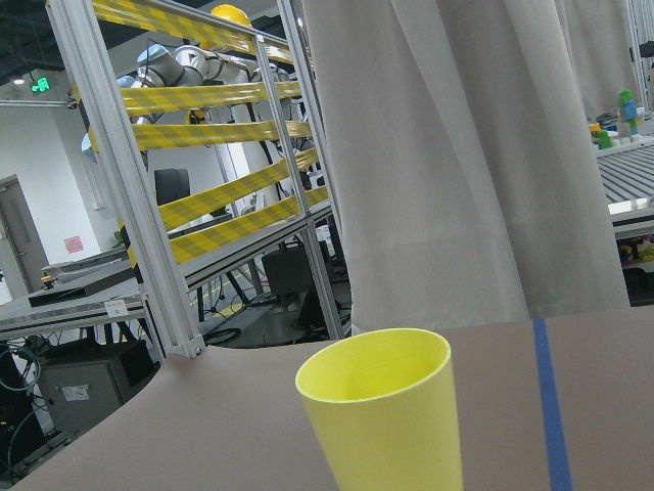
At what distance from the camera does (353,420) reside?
20.3cm

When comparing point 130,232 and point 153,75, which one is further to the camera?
point 153,75

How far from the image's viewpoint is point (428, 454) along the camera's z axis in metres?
0.211

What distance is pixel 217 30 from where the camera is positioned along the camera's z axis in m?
2.011

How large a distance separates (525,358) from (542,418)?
8.4cm

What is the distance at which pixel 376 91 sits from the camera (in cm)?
99.4

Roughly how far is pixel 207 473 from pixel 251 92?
2021 millimetres

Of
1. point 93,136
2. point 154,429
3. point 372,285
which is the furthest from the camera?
point 372,285

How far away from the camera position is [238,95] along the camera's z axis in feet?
6.721

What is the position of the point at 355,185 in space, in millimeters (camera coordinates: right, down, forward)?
(62, -136, 1044)

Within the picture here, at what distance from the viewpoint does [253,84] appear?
2.190 metres

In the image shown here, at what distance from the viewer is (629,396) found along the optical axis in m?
0.296

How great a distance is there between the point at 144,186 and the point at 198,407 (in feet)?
0.830

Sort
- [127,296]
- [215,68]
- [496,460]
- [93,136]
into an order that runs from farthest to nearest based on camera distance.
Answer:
[215,68] > [127,296] > [93,136] > [496,460]

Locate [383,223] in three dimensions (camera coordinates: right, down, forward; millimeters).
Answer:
(126, -53, 1054)

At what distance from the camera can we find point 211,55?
6.812ft

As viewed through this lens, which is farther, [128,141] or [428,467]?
[128,141]

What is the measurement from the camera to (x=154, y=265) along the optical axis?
0.543m

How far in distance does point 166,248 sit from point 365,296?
2.000ft

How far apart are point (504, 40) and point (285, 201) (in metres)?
1.500

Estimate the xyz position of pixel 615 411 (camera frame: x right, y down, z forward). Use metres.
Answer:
(0.175, 0.100, 0.286)

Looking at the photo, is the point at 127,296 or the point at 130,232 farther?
the point at 127,296

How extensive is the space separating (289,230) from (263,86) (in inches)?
27.95
